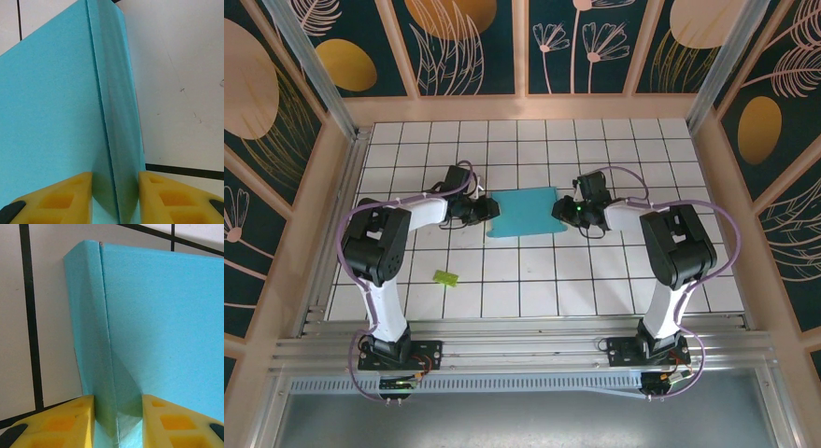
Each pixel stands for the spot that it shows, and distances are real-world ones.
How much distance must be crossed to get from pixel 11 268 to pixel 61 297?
0.02 m

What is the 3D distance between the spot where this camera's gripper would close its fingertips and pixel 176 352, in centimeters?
4.9

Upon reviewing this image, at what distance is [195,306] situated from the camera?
11.8 centimetres

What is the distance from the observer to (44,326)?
0.290 ft

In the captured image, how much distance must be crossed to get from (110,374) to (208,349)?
0.09 meters

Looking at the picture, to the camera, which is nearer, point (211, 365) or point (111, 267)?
point (111, 267)

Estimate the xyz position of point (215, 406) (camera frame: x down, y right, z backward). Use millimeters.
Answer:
(60, 88, -154)

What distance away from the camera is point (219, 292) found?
13.4 cm

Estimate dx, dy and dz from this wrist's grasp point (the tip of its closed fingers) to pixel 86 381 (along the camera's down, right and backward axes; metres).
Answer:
(-0.011, -0.015, -0.003)

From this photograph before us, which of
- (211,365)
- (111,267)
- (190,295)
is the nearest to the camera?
(111,267)

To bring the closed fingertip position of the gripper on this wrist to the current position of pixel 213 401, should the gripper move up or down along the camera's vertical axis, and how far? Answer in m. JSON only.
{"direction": "down", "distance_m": 0.019}

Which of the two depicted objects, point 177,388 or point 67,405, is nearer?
point 67,405

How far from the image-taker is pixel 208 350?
137 millimetres

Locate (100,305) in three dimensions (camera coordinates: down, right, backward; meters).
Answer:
(-0.012, -0.005, -0.076)

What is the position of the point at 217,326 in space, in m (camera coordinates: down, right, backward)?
(-0.007, 0.081, -0.139)

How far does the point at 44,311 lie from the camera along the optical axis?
0.09 meters

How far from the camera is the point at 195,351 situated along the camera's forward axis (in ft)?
0.41

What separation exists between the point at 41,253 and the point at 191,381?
0.391 ft

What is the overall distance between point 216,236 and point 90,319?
0.518 feet

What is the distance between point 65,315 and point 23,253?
3.2cm

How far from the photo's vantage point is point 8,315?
79mm

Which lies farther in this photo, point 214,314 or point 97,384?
point 214,314

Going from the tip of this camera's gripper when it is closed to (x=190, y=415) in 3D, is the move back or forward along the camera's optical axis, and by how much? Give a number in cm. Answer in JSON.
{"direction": "back", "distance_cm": 2.5}

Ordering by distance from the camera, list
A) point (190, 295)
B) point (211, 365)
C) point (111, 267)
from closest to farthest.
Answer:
point (111, 267)
point (190, 295)
point (211, 365)

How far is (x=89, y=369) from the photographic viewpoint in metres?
0.09

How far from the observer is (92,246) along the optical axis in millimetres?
71

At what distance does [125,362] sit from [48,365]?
38 millimetres
